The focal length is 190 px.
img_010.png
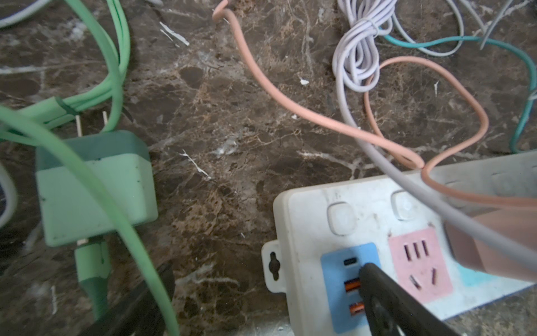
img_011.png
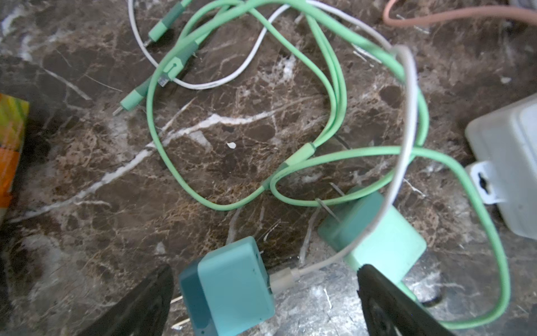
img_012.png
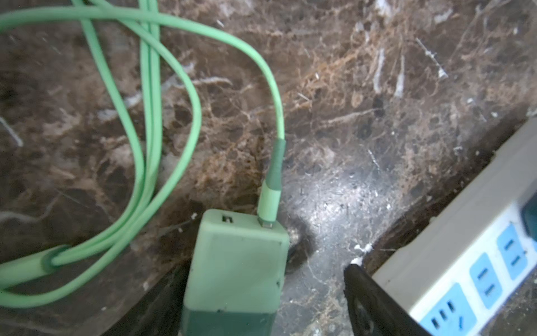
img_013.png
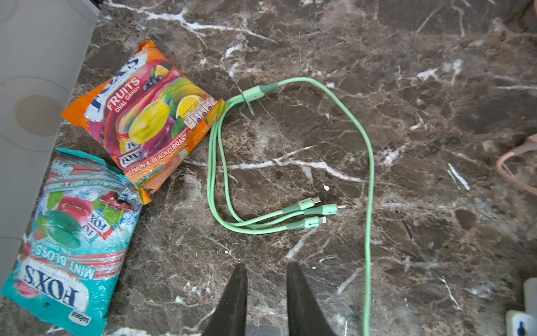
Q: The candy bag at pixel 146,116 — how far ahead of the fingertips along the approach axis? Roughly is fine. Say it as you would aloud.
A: Fourteen centimetres.
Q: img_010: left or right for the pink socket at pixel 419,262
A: Right.
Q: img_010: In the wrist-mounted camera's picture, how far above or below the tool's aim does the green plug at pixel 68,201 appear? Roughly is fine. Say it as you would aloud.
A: Up: four centimetres.
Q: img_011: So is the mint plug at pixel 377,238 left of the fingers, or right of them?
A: Right.
